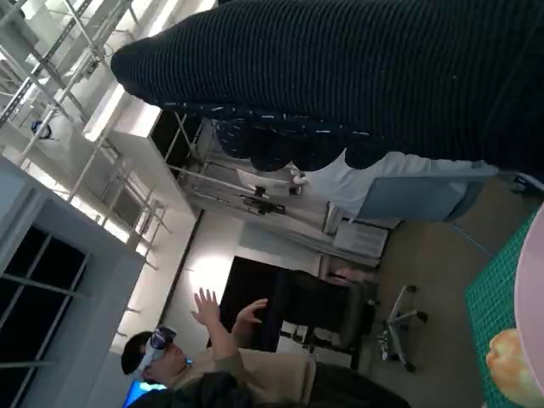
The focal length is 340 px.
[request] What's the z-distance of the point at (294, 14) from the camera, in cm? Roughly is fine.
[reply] 8 cm
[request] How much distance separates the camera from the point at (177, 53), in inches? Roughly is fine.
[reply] 3 in
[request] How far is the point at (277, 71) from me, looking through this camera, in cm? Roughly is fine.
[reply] 8 cm
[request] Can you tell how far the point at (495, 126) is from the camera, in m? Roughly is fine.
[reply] 0.06 m
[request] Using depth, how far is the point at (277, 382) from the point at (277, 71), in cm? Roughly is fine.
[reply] 126 cm
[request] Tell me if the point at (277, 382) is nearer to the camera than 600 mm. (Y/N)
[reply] N
